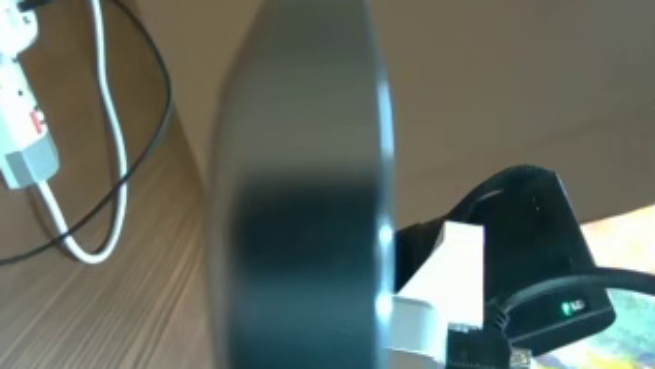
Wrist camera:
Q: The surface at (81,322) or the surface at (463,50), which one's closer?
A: It's the surface at (81,322).
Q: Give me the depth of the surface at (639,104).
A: It's 936 millimeters away.
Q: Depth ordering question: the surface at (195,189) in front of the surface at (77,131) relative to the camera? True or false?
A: False
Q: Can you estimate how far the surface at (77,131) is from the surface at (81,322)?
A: 192 millimeters or so.
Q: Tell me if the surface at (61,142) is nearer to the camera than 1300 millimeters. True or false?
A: True
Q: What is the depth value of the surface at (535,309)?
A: Somewhere near 238 millimeters.
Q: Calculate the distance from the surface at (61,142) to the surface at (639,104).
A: roughly 750 millimeters
